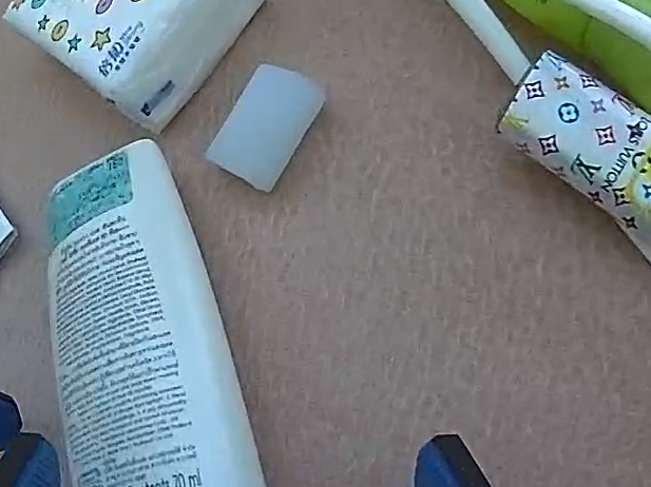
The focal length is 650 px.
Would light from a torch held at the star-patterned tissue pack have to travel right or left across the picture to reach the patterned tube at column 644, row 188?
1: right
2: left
1
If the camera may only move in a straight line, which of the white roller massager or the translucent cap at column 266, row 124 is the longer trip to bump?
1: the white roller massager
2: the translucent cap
2
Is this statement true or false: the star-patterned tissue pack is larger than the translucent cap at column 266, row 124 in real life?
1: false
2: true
2
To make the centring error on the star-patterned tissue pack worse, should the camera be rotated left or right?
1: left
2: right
2
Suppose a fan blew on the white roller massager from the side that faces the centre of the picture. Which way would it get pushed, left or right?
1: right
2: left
1
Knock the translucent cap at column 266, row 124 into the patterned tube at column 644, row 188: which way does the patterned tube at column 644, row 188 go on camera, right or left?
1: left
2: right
2
